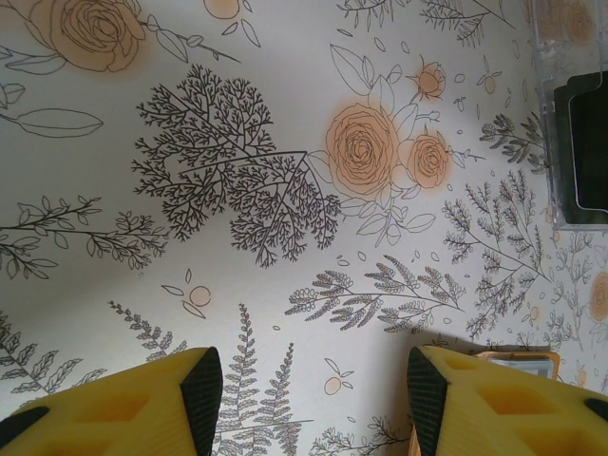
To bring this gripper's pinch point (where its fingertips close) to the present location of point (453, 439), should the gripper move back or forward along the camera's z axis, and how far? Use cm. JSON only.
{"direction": "back", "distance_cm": 2.8}

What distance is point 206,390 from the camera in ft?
0.269

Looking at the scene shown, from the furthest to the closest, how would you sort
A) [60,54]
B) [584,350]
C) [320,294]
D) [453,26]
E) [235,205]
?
[584,350]
[453,26]
[320,294]
[235,205]
[60,54]

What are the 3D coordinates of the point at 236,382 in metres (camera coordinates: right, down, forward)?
(-0.027, 0.058, 0.139)

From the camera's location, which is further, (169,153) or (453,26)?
(453,26)

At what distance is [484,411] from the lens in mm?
60

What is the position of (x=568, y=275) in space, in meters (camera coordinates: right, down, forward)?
(0.187, 0.033, 0.262)

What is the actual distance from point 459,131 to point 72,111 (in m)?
0.172

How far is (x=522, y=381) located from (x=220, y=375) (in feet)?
0.224

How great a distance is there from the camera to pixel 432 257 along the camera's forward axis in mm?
189

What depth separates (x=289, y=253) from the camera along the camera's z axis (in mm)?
147

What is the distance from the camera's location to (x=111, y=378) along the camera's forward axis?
2.85 inches

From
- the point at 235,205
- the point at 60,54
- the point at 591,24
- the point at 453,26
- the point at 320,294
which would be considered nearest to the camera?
the point at 60,54

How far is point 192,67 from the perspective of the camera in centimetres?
12.4

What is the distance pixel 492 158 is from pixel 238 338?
170 mm

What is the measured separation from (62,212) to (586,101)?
0.276 meters

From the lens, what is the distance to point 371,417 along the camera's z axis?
0.174 metres

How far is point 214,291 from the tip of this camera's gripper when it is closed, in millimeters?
54

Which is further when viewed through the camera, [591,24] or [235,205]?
[591,24]

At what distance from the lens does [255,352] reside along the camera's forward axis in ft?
0.465

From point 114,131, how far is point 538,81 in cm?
24.1

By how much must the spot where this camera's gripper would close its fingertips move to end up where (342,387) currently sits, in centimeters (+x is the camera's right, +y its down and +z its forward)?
(1.4, 3.6, 7.0)

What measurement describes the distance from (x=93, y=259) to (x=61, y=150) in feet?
0.109

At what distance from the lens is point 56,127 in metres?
0.106

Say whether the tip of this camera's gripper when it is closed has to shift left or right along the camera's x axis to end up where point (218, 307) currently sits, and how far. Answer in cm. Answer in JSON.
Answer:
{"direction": "left", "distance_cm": 3.4}

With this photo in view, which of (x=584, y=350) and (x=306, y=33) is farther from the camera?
(x=584, y=350)

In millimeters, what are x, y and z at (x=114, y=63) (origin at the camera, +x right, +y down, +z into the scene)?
(-59, -51, 112)
